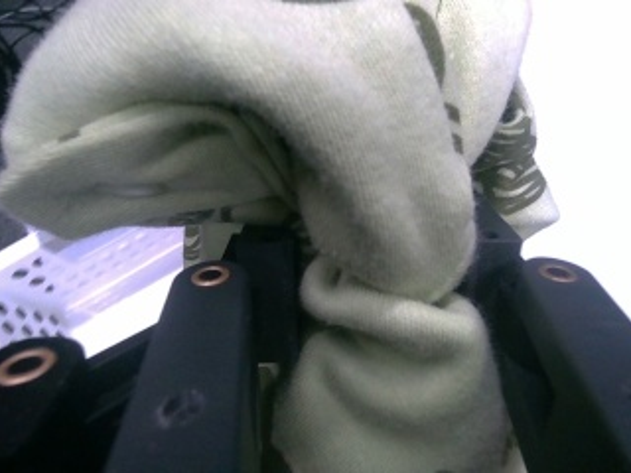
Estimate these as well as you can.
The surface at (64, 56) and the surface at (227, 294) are 4.7 cm apart.
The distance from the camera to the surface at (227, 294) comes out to 7.5 cm.
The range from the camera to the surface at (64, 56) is 7.1 cm.
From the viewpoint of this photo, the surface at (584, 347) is 5.9 cm away.
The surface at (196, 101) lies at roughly 7.3 cm from the camera.
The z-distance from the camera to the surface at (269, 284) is 8.6 cm.
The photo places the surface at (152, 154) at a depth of 7.9 cm.
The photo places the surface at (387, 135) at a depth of 6.9 cm.
